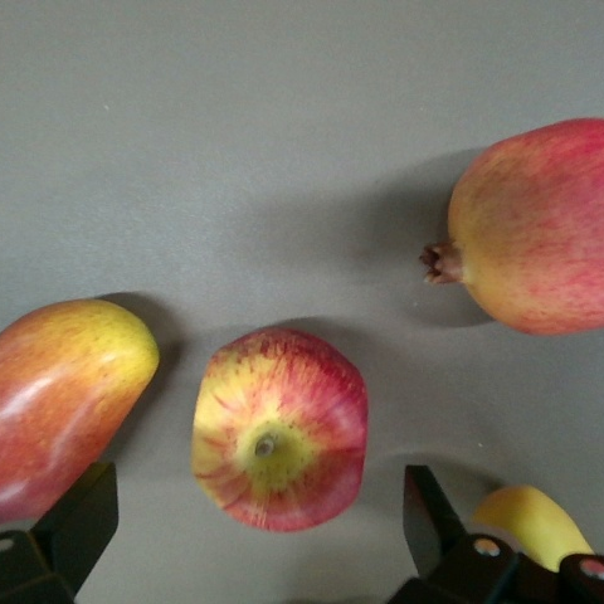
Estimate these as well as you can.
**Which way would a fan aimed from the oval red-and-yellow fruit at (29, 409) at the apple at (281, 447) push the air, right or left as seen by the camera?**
right

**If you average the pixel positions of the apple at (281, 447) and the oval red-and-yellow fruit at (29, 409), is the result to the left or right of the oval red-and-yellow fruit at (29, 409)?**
right

